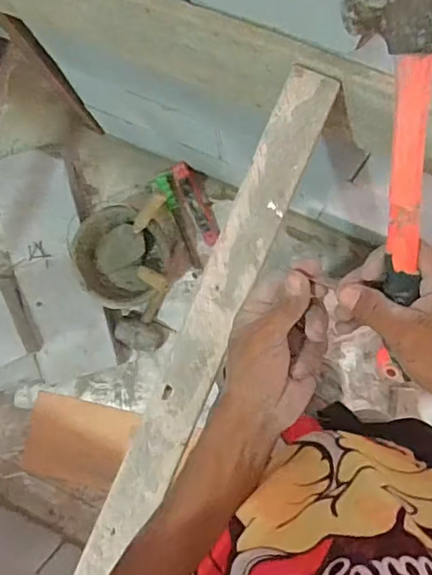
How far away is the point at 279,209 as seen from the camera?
56.0cm

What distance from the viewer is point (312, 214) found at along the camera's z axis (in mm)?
1300

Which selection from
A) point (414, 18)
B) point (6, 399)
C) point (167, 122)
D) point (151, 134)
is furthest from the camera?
point (6, 399)

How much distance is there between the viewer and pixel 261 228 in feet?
1.85

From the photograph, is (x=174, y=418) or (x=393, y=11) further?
(x=174, y=418)

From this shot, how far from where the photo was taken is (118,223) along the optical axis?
1.26 metres

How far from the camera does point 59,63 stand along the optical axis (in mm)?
981

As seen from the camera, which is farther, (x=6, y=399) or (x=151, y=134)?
(x=6, y=399)

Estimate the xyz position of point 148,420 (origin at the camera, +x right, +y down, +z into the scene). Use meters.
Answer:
(-0.072, 0.142, 0.567)

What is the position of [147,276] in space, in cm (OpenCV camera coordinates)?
(-16.3, -2.7, 126.1)

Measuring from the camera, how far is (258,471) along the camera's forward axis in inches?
15.99

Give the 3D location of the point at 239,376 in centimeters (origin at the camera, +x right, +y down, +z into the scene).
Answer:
(1.8, 6.6, 39.6)

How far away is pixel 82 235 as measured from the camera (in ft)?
4.09

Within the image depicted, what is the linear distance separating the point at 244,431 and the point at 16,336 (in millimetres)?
986

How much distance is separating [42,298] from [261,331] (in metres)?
1.02

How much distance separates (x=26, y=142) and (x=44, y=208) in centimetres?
22.1

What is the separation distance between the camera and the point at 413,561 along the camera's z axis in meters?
0.27

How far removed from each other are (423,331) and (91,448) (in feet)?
3.85

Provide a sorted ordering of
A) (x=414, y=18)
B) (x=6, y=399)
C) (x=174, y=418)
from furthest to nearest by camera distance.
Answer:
1. (x=6, y=399)
2. (x=174, y=418)
3. (x=414, y=18)

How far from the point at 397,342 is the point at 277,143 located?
287 millimetres

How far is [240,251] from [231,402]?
8.39 inches

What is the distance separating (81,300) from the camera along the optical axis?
1280 mm

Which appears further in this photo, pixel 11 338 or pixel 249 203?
pixel 11 338
